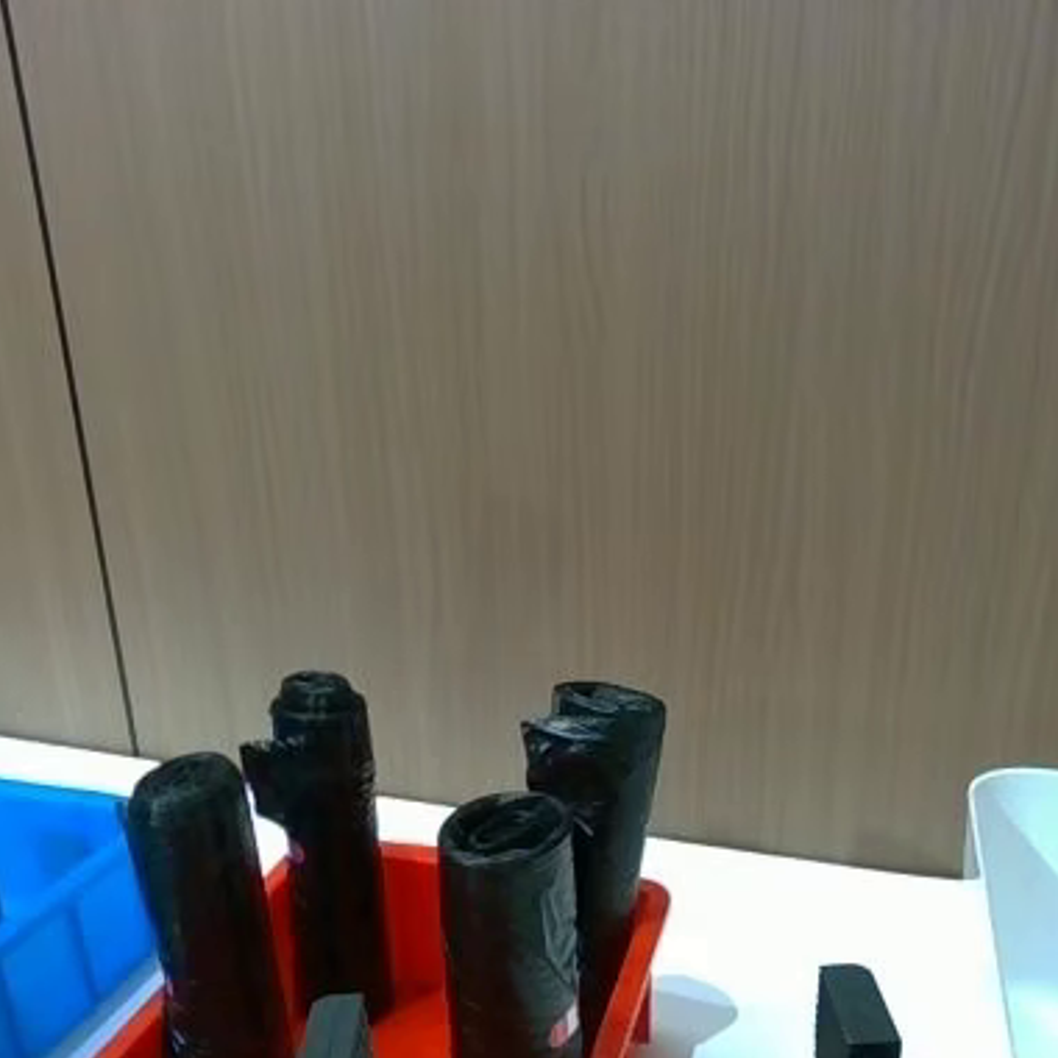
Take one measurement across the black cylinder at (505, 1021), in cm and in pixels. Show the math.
Real size ≈ 4.1 cm
Opposite edges: (451, 1024), (577, 1018)
Apparent size = √((577 - 451)² + (1024 - 1018)²) = 126 px
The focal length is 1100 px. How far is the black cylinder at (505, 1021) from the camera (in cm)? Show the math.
Depth = focal length · real size / apparent size = 1100 · 4.1 / 126 = 35.8 cm
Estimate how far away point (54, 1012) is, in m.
0.484
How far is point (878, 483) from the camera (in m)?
0.552
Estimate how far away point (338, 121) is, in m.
0.571
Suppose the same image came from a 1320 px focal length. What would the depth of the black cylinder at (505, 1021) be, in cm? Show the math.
Depth = focal length · real size / apparent size = 1320 · 4.1 / 126 = 43.0 cm
